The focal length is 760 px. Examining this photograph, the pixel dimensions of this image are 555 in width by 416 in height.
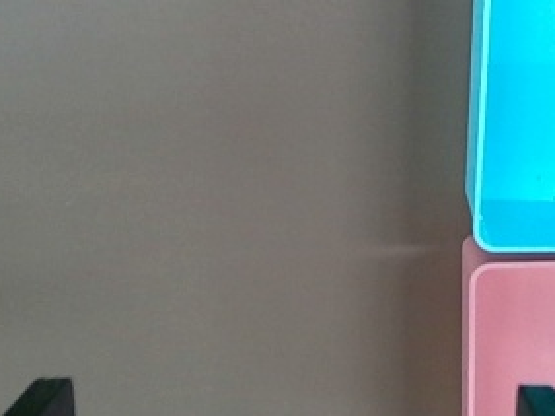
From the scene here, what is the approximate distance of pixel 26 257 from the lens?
2.132ft

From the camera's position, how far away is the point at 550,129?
585 mm

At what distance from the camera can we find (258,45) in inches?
23.12

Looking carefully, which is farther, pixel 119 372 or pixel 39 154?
pixel 119 372

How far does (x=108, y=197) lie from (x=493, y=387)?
35.9 cm

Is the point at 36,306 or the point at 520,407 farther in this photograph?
the point at 36,306

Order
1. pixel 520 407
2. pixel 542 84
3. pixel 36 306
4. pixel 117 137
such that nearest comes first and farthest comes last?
pixel 520 407 < pixel 542 84 < pixel 117 137 < pixel 36 306

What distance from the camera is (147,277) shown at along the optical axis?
0.65m

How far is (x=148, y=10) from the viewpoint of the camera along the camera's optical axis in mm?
588

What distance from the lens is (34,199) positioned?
0.64m

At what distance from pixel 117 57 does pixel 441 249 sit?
0.30 meters

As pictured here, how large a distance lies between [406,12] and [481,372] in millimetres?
308

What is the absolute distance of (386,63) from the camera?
0.58 m

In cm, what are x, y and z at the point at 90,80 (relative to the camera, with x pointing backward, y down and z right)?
(-60.7, -10.2, -14.7)

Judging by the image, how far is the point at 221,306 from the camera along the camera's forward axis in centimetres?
64.6

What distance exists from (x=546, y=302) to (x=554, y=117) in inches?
6.10

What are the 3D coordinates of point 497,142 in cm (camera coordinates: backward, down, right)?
(-59.2, -5.2, 17.7)

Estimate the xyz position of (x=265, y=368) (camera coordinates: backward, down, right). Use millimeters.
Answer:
(-656, 134, -8)

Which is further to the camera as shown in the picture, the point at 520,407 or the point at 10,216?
the point at 10,216

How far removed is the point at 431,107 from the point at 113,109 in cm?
25.3

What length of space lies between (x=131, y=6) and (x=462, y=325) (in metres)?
0.37

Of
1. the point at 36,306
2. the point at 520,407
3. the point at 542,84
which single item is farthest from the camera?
the point at 36,306

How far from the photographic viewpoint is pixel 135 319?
2.151 ft
